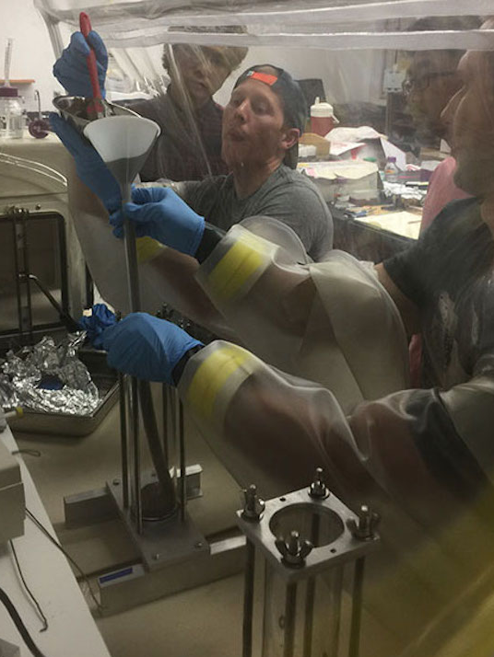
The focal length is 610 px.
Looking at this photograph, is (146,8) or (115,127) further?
(146,8)

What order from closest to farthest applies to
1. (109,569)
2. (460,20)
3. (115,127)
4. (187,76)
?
(460,20)
(115,127)
(109,569)
(187,76)

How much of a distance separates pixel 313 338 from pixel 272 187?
0.36m

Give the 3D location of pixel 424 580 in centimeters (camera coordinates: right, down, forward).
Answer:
(22, 32, 78)

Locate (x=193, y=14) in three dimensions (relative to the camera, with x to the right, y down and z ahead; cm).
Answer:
(-10, -56, 108)

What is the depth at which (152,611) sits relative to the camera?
1.07m

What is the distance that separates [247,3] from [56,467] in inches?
40.9

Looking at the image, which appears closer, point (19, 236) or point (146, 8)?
point (146, 8)

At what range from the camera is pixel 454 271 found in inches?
27.5

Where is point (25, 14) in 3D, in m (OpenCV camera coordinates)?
(-1.24, -1.76, 3.41)

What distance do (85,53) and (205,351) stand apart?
2.54ft

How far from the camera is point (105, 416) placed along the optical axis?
5.11ft

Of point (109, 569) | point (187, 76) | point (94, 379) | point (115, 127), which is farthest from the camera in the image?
point (94, 379)

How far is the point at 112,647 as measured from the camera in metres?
0.98

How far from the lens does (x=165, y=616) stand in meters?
1.05

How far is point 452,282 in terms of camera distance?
70 centimetres

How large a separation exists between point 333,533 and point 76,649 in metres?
0.40

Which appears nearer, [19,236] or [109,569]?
[109,569]

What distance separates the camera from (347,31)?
743 mm

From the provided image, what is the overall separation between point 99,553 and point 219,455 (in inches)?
15.0

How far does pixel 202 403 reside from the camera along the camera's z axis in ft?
3.01

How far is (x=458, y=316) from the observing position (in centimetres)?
69

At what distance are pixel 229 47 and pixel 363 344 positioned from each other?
0.61 meters
